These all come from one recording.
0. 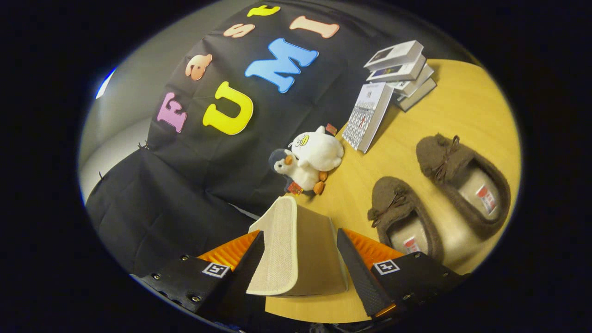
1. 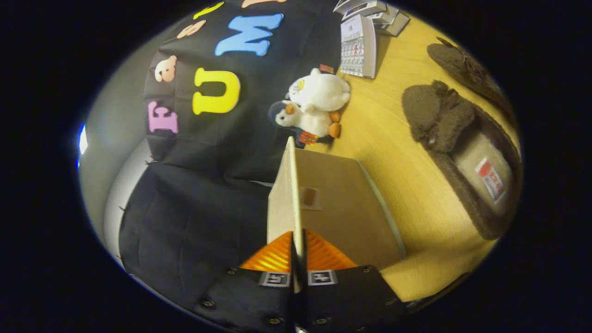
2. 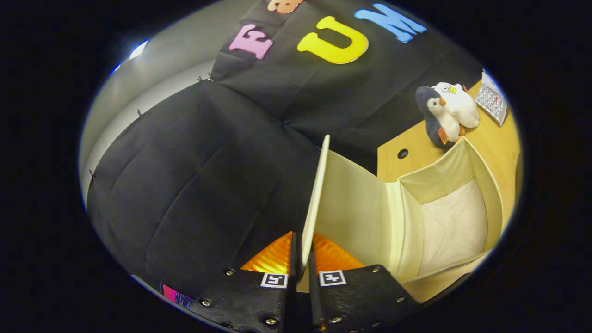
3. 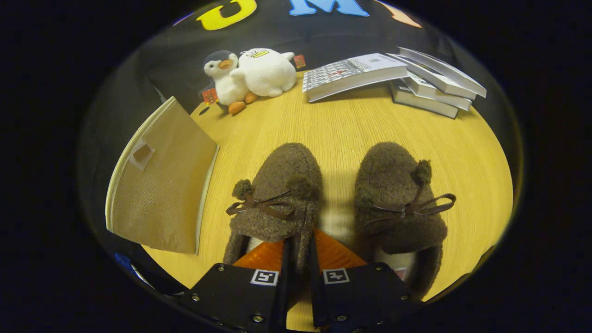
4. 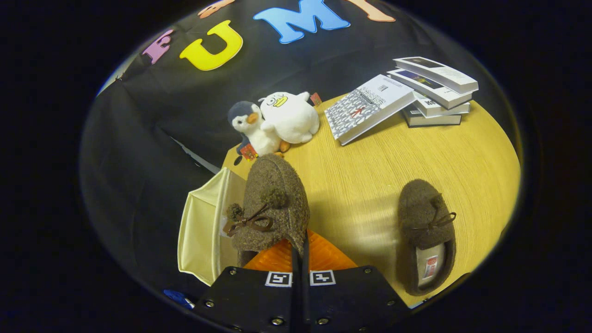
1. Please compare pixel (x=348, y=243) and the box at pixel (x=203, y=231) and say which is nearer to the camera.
Pixel (x=348, y=243).
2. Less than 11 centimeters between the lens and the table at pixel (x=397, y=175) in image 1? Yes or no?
No.
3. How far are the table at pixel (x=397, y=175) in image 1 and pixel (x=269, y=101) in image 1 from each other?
~71.5 centimeters.
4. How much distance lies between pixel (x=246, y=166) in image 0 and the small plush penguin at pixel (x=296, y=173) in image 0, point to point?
~48.9 centimeters.
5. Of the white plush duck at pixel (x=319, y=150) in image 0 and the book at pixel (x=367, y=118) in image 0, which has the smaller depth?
The book.
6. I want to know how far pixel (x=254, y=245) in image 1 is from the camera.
~69.5 centimeters.
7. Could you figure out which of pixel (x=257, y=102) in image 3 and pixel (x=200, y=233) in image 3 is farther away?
Pixel (x=257, y=102) in image 3.
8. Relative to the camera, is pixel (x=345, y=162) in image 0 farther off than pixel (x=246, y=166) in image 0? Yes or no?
No.
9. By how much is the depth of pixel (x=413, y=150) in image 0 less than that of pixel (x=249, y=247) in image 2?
23.1 centimeters.
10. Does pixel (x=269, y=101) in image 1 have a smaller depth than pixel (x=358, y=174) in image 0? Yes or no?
No.
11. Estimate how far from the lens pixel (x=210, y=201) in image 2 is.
~50.6 centimeters.
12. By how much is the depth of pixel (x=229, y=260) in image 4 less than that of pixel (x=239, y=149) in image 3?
12.6 centimeters.
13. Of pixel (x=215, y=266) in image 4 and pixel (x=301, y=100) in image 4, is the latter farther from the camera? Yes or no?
Yes.
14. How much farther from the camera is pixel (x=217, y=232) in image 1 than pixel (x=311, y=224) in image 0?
36.0 centimeters.
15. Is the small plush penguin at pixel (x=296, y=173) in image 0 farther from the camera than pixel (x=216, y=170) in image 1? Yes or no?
No.
